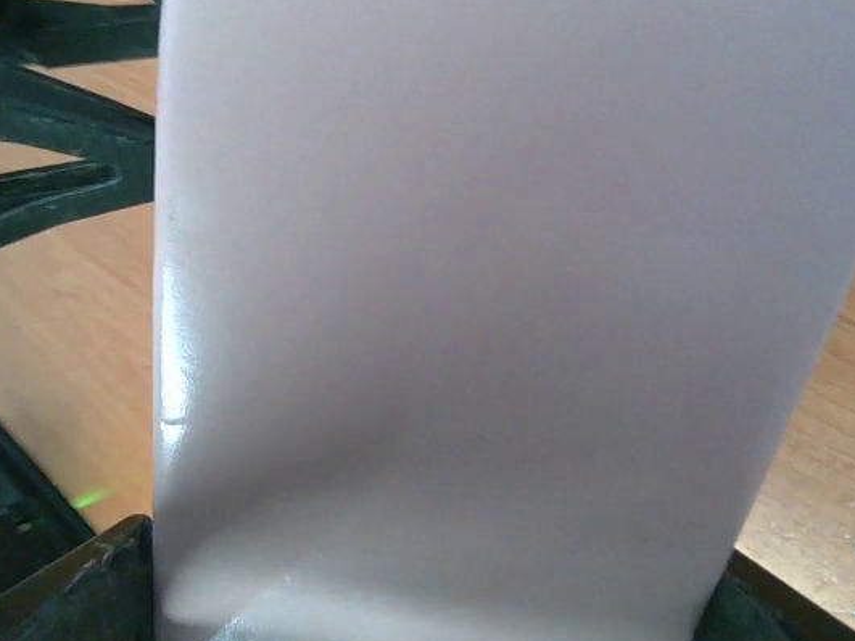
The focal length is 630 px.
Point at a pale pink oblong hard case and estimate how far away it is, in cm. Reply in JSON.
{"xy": [516, 215], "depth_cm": 6.2}
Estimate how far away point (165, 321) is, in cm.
6.8
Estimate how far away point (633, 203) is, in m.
0.061
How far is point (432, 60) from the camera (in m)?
0.058
